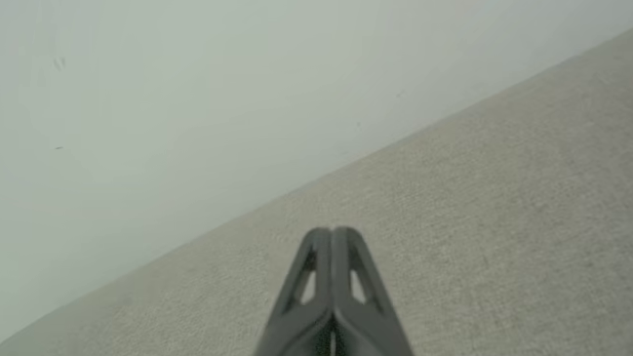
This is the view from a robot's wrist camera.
the spot at pixel (381, 10) distance from lens (cm): 60
point-to-point distance the spot at pixel (513, 170)–the spot at pixel (187, 43) (cm): 48
nearer the camera, the spot at pixel (419, 238) or the spot at pixel (92, 157): spot at pixel (419, 238)
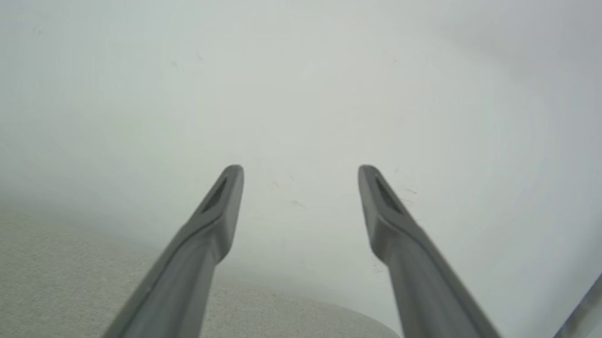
the spot at pixel (473, 221) distance from lens (cm): 61
point-to-point distance the spot at pixel (473, 221)–the spot at pixel (517, 136) (cm): 19
nearer the camera, the spot at pixel (366, 327) or the spot at pixel (517, 136): spot at pixel (366, 327)
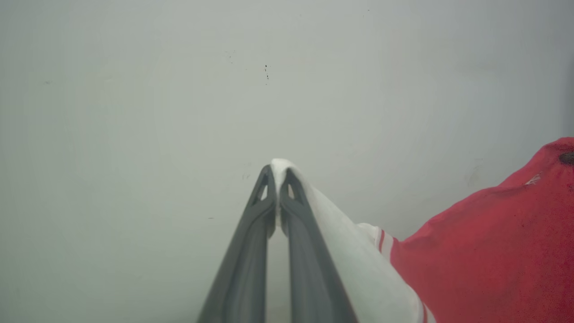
the spot at pixel (473, 24) distance from lens (cm): 57
point-to-point distance the spot at pixel (449, 177)–the spot at pixel (473, 24) (cm): 44
nearer the camera, the spot at pixel (80, 180) or the spot at pixel (412, 36): spot at pixel (80, 180)
